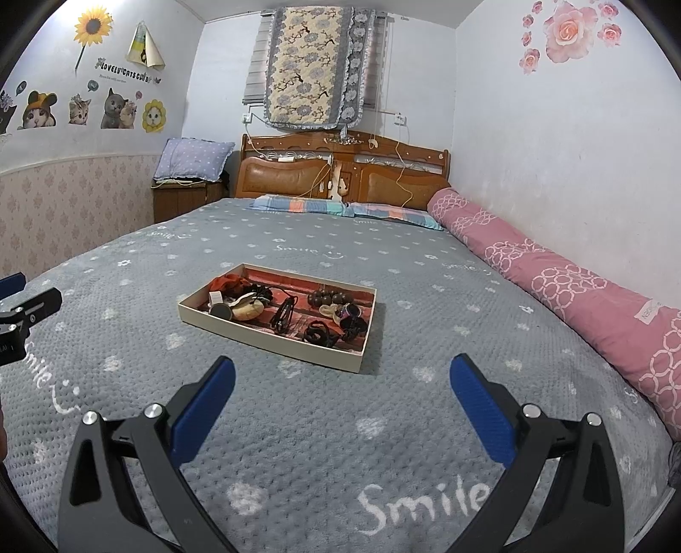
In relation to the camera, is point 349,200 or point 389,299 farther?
point 349,200

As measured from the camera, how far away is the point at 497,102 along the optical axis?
1149 millimetres

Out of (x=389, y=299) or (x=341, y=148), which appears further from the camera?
(x=341, y=148)

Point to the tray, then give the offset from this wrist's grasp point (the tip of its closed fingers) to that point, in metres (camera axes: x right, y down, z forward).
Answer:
(272, 337), offset (-0.100, 0.049, 0.236)

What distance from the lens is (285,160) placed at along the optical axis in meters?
1.970

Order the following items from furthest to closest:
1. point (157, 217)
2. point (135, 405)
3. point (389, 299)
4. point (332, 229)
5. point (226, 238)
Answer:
point (157, 217) → point (332, 229) → point (226, 238) → point (389, 299) → point (135, 405)

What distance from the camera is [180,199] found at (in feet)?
5.791

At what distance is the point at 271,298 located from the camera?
1.697 ft

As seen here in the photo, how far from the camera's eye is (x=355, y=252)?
3.093 ft

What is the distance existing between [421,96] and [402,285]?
79.88 inches

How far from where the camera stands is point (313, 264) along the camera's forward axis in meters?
0.759

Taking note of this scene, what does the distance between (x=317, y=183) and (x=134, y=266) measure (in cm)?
160.8

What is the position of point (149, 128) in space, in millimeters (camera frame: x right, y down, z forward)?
(-1575, -1237, 1445)

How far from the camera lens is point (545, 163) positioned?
83.8 centimetres

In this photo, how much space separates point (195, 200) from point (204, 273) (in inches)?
60.32

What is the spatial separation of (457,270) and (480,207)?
2.777 ft

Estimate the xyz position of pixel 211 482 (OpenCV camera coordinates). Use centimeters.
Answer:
(-11.9, 18.7, 16.4)

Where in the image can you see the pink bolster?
(566, 289)

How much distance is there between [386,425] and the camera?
26.8 cm

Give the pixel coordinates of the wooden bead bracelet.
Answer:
[330, 297]
